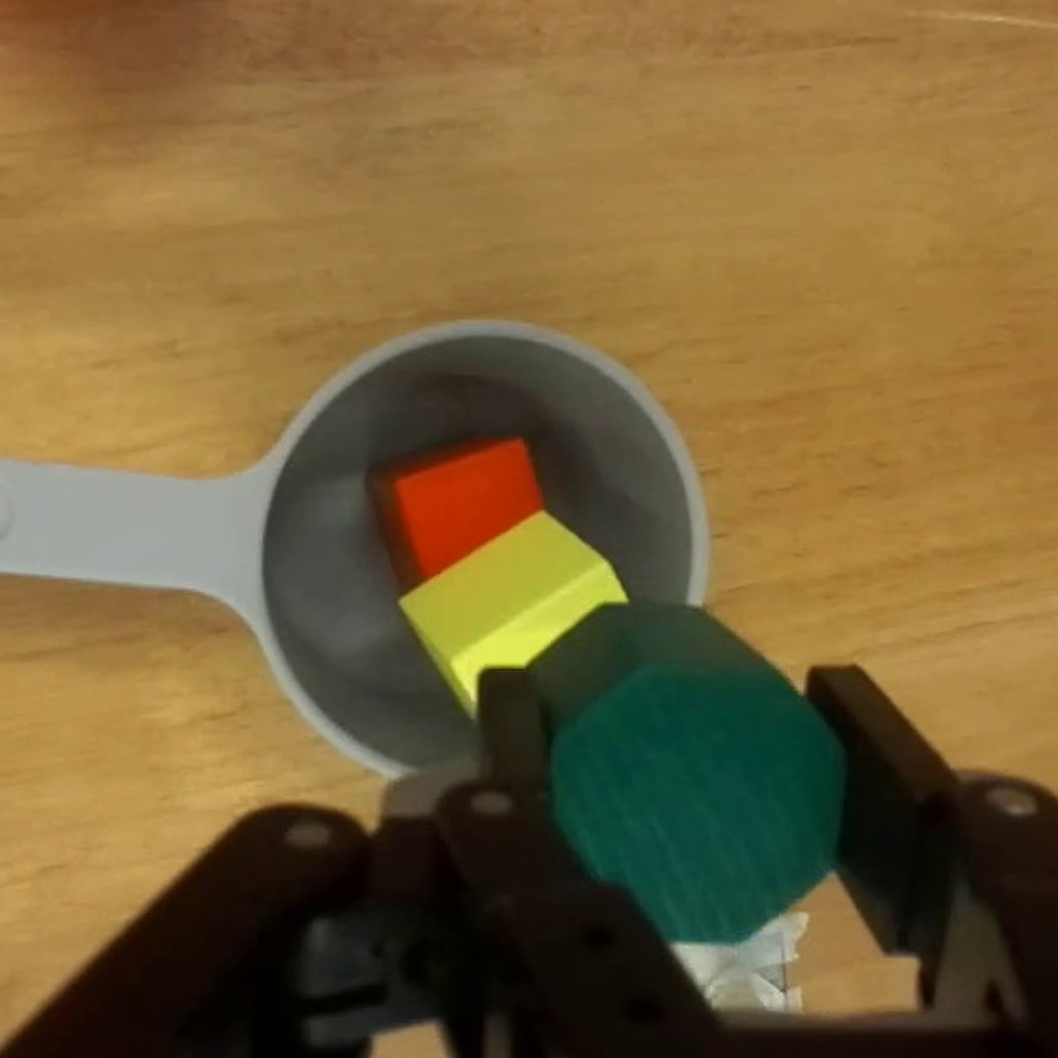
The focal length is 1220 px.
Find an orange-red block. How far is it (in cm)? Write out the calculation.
Position in the image: (466, 503)
Edge pixels: (390, 532), (537, 479)
Span in pixels = √((537 - 390)² + (532 - 479)²) = 156 px
Real span ≈ 3.1 cm
Depth = focal length × real span / span in pixels = 1220 × 3.1 / 156 = 24.2 cm
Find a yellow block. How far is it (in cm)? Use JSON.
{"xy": [516, 598], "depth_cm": 21.7}
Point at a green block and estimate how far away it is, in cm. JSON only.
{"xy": [694, 815], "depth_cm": 15.6}
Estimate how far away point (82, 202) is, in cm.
24.7
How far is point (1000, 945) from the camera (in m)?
0.097
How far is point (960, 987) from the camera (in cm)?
11.1
